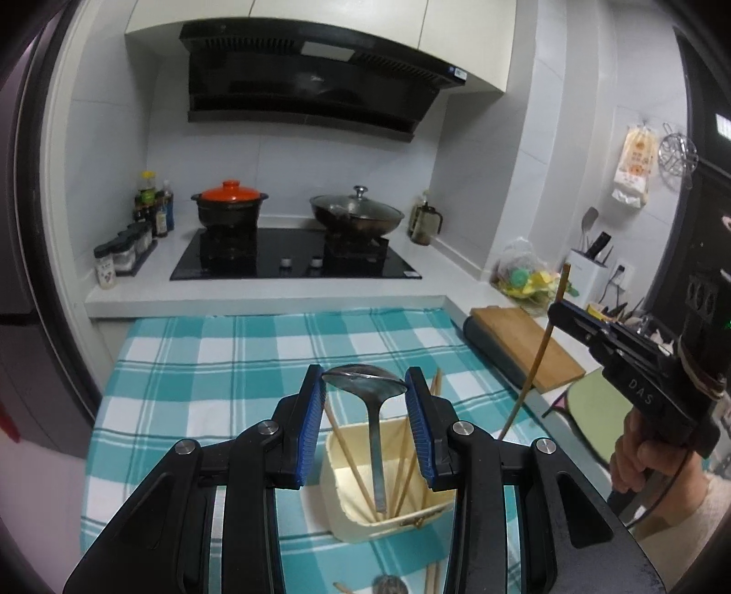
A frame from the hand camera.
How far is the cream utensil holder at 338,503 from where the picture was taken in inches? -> 9.0 inches
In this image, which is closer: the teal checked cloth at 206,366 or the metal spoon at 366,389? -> The metal spoon
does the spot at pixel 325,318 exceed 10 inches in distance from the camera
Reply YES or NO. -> YES
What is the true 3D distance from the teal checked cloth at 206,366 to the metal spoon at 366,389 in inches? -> 19.3 inches
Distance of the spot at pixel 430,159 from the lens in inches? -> 46.0 inches
